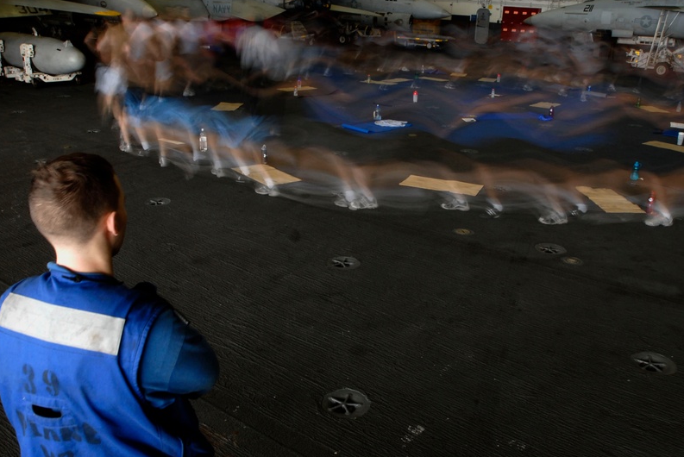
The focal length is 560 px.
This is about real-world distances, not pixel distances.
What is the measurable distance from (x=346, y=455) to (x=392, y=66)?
16.7 m

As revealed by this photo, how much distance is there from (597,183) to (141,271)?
580cm

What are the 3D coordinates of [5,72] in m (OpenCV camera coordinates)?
(-7.81, -3.62, 13.49)

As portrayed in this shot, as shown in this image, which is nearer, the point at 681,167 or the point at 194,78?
the point at 681,167

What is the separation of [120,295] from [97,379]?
214 mm

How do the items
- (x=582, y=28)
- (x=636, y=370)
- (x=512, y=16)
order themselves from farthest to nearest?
(x=512, y=16)
(x=582, y=28)
(x=636, y=370)

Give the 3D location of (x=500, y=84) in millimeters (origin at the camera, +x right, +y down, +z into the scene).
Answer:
(4431, -4027, 15560)

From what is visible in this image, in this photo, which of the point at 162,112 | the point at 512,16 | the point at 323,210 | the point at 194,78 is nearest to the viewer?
the point at 323,210

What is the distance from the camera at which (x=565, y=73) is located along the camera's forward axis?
17.8 m

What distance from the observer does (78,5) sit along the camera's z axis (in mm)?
15230

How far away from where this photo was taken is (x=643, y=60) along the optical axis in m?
17.7

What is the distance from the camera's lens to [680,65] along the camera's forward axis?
17143 millimetres

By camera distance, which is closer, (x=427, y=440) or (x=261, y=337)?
(x=427, y=440)

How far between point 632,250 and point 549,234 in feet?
2.61

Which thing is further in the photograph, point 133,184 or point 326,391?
point 133,184

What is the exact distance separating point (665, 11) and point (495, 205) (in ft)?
46.8

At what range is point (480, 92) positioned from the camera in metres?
14.1

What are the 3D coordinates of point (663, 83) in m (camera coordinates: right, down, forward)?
(9.32, -4.21, 15.95)

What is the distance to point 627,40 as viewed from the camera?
66.0 ft

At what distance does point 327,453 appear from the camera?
2880mm

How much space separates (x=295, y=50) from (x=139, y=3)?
522cm

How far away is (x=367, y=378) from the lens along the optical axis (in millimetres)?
3469

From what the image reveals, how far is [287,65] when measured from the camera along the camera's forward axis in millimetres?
17841
